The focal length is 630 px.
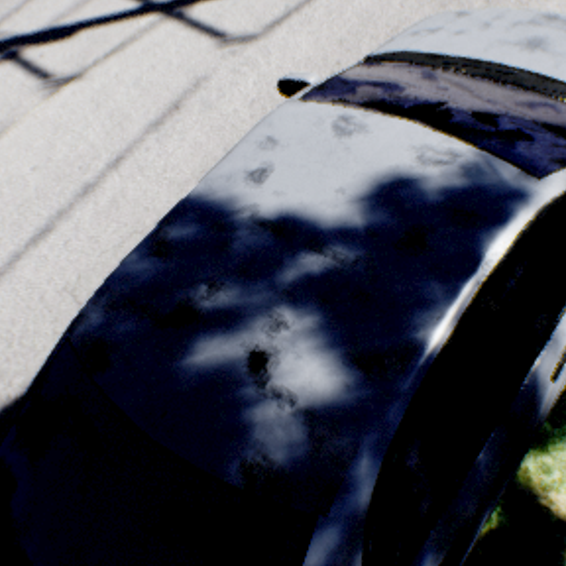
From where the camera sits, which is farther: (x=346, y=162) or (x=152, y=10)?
(x=152, y=10)

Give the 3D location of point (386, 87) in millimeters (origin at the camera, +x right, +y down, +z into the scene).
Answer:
(533, -1013, 3227)

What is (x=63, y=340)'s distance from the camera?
8.40 feet

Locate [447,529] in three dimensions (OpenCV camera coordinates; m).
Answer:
(0.59, 0.88, 2.27)

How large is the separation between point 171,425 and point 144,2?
5.56m

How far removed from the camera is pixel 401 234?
7.76 ft

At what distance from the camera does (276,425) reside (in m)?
2.07

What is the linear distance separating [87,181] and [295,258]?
3339mm

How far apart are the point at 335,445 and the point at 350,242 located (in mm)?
773

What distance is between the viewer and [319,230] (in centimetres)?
244

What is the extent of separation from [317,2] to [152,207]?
2711mm

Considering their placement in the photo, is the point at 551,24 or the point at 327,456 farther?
the point at 551,24

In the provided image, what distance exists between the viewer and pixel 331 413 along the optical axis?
2.05 m

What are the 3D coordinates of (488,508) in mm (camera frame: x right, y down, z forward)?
(809, 882, 2490)

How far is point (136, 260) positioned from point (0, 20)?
549 cm

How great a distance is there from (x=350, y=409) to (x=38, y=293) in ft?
10.9

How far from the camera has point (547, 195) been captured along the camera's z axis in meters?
2.46

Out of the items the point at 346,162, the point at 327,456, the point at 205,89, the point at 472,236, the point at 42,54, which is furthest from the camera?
the point at 42,54

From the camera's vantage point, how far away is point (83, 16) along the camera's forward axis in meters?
6.50

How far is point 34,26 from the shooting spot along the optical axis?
21.5 ft

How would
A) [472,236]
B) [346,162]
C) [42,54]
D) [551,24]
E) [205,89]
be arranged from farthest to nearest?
[42,54] → [205,89] → [551,24] → [346,162] → [472,236]

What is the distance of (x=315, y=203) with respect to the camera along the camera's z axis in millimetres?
2532
